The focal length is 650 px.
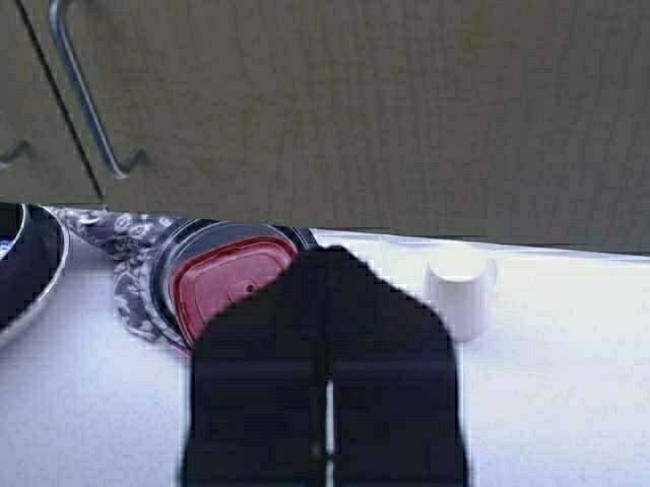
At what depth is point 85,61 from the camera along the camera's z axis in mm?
291

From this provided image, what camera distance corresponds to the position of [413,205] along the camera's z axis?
0.305 metres

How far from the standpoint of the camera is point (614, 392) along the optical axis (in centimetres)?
58.7

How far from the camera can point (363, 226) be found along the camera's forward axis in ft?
1.058

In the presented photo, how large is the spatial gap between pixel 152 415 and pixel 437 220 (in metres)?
0.413

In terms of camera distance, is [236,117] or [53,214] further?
[53,214]

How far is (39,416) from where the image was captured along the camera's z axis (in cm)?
61.4

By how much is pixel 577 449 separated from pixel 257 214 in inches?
14.81

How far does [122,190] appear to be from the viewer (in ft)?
1.134

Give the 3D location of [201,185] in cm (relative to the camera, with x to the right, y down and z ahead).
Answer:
(-7.6, -2.2, 32.9)

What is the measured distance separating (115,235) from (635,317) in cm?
55.2

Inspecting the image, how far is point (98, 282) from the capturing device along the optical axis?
0.732 metres

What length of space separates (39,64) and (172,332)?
0.409 meters

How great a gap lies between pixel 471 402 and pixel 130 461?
30.8cm

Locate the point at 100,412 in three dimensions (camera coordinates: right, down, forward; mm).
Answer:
(-237, 173, 612)

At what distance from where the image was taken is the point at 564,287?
2.221 ft

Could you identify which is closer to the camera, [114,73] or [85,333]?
[114,73]

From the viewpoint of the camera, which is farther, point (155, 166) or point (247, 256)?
point (247, 256)

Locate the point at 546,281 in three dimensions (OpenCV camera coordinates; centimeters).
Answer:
(20.5, 5.5, 68.5)

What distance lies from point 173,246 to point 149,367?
0.447 ft

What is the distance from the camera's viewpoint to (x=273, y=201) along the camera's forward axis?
32.5cm
